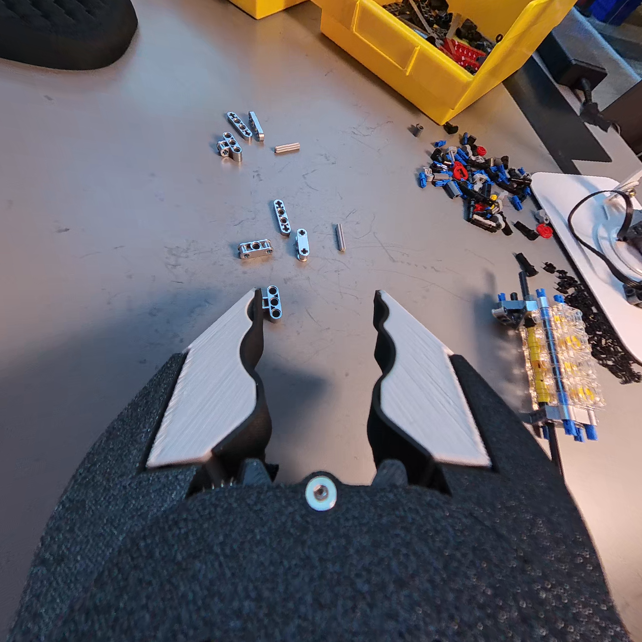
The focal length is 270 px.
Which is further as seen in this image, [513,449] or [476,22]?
[476,22]

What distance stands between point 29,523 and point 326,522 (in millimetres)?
150

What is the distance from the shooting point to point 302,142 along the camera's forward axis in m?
0.243

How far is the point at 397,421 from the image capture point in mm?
70

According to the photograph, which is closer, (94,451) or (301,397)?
(94,451)

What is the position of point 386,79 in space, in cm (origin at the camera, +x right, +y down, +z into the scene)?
(7.3, -26.8, 29.9)

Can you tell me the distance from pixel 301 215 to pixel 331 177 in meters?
0.054

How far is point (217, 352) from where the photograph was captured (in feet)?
0.303

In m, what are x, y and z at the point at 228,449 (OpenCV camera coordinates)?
(-0.022, 0.031, 0.064)

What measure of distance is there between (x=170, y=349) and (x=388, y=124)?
0.301 m

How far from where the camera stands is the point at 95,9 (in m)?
0.217

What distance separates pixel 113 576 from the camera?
1.65 inches

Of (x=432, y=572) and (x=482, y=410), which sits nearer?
(x=432, y=572)

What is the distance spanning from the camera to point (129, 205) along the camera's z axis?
0.594ft

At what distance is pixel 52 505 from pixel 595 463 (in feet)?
1.035

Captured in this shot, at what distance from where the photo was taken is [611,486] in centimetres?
18.2

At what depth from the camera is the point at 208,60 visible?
0.840 feet

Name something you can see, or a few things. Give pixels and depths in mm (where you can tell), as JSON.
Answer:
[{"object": "grey table", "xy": [139, 208], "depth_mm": 182}, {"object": "short link", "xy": [302, 243], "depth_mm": 192}, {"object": "cable", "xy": [589, 248]}, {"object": "grey axle", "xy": [340, 237], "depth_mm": 206}, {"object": "connector", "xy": [255, 248], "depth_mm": 188}, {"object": "clear-and-yellow assembly", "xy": [552, 364]}]
